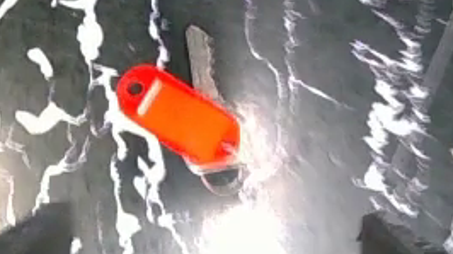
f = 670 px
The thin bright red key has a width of 23 mm.
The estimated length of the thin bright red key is 51 mm.
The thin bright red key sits 244 mm from the camera.
